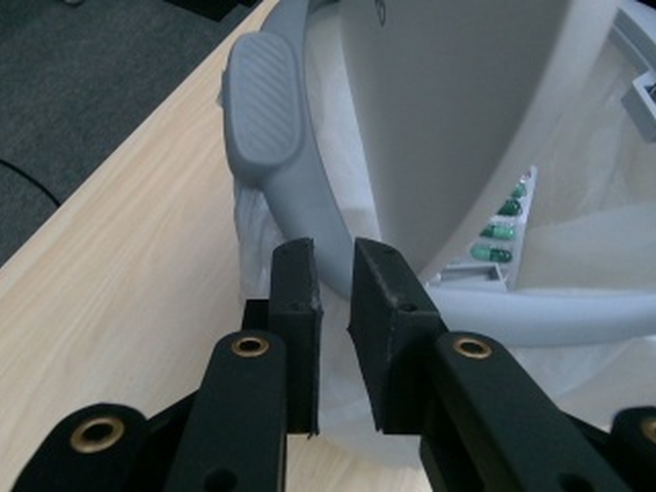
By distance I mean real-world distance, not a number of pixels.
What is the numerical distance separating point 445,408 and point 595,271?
0.613 ft

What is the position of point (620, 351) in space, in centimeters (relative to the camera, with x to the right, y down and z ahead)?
(9.4, 3.4, 15.1)

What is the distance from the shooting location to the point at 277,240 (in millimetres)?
149

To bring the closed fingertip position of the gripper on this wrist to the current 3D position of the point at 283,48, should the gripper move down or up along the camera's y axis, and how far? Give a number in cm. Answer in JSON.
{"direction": "up", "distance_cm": 8.7}

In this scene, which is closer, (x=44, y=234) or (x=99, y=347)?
(x=99, y=347)

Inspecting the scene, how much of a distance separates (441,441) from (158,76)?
160.4cm

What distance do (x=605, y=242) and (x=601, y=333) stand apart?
99mm

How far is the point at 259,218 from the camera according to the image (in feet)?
0.498

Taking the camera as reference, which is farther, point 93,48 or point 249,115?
point 93,48

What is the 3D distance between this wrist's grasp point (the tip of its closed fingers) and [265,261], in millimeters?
45

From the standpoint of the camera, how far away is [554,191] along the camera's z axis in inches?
10.23

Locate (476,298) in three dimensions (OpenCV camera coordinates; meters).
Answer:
(0.043, 0.015, 0.132)

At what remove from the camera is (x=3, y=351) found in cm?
34.2

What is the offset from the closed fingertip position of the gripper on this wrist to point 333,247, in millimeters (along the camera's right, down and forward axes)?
(1, -7, 16)

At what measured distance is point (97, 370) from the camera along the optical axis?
0.345m

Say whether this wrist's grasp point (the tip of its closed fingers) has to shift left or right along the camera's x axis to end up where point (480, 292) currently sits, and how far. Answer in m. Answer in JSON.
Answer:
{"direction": "right", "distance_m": 0.045}

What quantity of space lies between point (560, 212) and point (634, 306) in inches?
4.83

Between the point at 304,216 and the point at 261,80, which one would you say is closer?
the point at 304,216

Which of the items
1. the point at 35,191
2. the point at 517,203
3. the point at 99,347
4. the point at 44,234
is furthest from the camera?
the point at 35,191

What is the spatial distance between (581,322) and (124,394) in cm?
32.4

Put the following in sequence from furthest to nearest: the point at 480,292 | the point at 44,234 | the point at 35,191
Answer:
the point at 35,191 > the point at 44,234 > the point at 480,292

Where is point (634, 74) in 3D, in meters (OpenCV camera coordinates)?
(0.139, -0.078, 0.213)

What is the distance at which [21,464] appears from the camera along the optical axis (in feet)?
1.008

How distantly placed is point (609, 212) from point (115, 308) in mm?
358

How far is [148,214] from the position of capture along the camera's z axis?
419 mm

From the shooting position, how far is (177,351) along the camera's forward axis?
35.9cm

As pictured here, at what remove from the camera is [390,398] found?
0.080m
